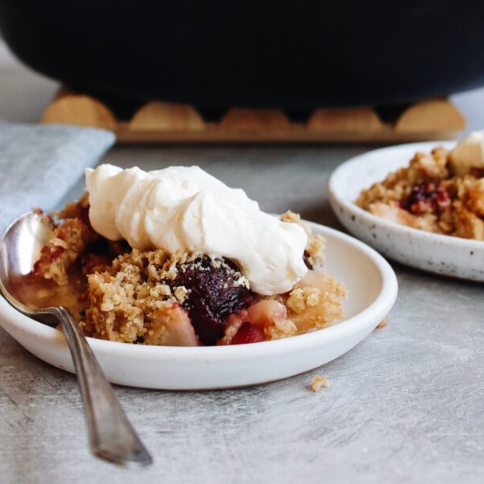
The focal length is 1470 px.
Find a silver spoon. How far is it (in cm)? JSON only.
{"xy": [86, 367], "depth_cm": 47.3}
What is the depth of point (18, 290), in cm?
55.7
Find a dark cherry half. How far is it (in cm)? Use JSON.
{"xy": [211, 295], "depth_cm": 51.5}
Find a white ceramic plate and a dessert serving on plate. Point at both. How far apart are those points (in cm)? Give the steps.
White ceramic plate: pixel (224, 360), depth ≈ 49.4 cm
Dessert serving on plate: pixel (183, 261), depth ≈ 52.1 cm
Gap across the image ≈ 3.3 cm
Depth gap = 52.1 − 49.4 = 2.7 cm
Straight-line distance = √(gap across the image² + depth gap²) = √(3.3² + 2.7²) = 4.3 cm
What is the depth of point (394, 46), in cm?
76.9
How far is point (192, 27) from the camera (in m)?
0.76
